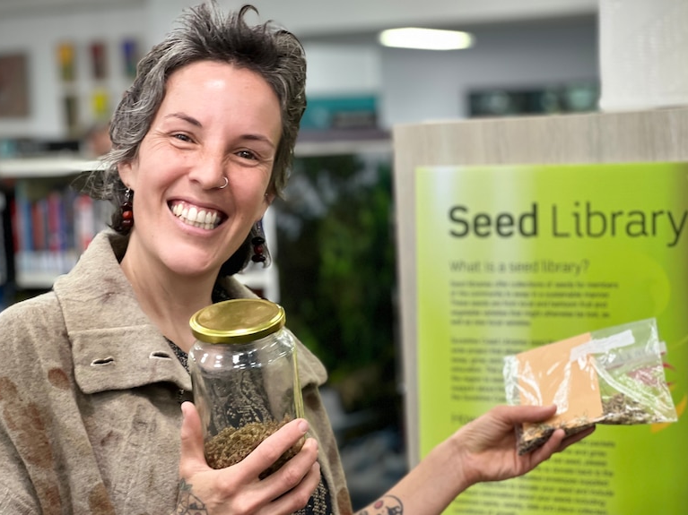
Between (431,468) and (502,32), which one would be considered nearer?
(431,468)

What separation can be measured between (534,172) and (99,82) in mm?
6624

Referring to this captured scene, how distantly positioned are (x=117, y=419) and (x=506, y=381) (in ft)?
2.31

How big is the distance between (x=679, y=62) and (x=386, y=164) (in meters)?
2.25

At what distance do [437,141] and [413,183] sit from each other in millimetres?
109

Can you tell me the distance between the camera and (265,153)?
1167 millimetres

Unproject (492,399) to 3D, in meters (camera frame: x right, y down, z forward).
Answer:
(0.32, 0.31, 1.75)

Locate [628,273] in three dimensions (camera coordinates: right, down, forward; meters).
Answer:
(0.58, 0.03, 1.62)

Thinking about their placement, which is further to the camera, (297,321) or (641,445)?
(297,321)

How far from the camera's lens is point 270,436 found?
0.90 metres

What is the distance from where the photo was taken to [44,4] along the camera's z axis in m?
7.45

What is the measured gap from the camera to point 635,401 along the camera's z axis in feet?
4.34

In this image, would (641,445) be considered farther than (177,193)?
Yes

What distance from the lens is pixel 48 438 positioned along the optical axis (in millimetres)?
1021

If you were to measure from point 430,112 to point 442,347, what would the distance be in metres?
8.19

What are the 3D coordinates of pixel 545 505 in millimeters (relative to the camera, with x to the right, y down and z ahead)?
(432, 531, 1710)

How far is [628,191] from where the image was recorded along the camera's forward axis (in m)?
1.61

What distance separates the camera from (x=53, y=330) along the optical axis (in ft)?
3.50

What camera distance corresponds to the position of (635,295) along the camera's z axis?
1.62 meters

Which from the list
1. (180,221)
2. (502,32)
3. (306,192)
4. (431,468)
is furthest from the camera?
(502,32)

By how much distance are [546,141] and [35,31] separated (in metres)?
7.21

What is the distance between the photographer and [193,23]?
3.72 feet

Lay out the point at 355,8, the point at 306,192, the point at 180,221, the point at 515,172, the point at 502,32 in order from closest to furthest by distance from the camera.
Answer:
the point at 180,221
the point at 515,172
the point at 306,192
the point at 355,8
the point at 502,32
